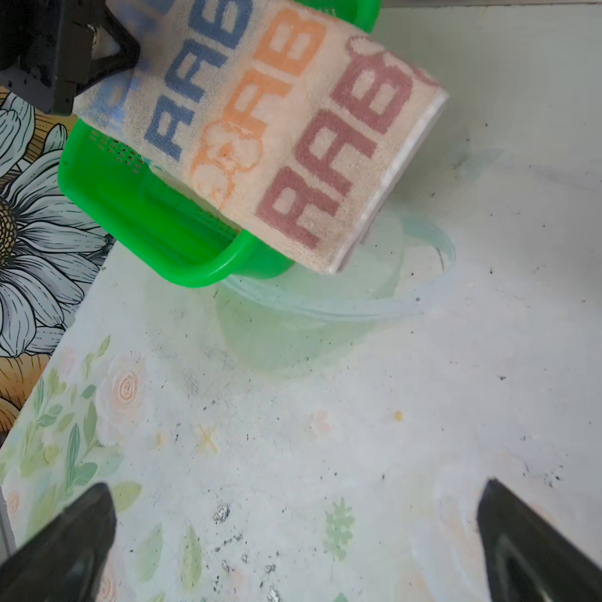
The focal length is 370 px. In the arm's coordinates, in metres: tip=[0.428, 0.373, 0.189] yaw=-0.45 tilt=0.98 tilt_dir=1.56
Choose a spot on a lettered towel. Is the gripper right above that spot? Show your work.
Lettered towel: at (263, 101)
Where the gripper would land: (438, 472)
Gap right in the picture ≈ -0.050 m
Gap up in the picture ≈ 0.202 m
Picture right, in the arm's axes = (cos(yaw), sin(yaw)) = (cos(-0.45), sin(-0.45)) = (0.900, -0.435)
Picture up, in the arm's axes = (-sin(yaw), cos(yaw)) = (0.435, 0.900)
Move = gap right × picture right + gap up × picture up = -0.050 × (0.900, -0.435) + 0.202 × (0.435, 0.900) = (0.043, 0.204) m
Goal = tip + move = (0.428, 0.373) + (0.043, 0.204) = (0.471, 0.577) m
Length of the move = √(0.043² + 0.204²) = 0.208 m
Lined up (within 0.02 m)? 0.208 ≥ 0.02, so no
